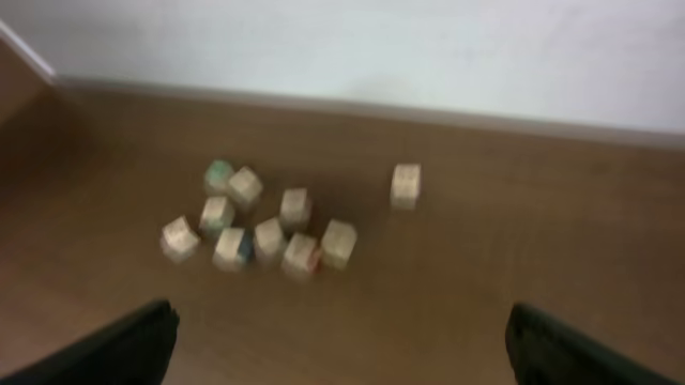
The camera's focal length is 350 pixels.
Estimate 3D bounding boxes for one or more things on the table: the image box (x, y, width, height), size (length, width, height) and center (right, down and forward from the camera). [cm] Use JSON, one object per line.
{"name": "wooden cube", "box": [281, 233, 39, 47], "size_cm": [4.9, 4.3, 3.2], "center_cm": [-5.0, 7.9, 41.9]}
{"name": "wooden cube", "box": [321, 220, 36, 50], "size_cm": [4.6, 3.4, 3.1], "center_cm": [-0.3, 6.4, 41.9]}
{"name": "wooden cube", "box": [213, 228, 40, 44], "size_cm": [5.7, 3.9, 3.1], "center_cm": [-14.4, 7.5, 44.5]}
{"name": "wooden cube", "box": [391, 164, 30, 46], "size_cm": [4.3, 3.5, 3.2], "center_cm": [8.1, -0.9, 44.9]}
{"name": "wooden cube", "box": [161, 216, 39, 47], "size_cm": [6.5, 4.3, 3.3], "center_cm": [-22.8, 6.6, 47.0]}

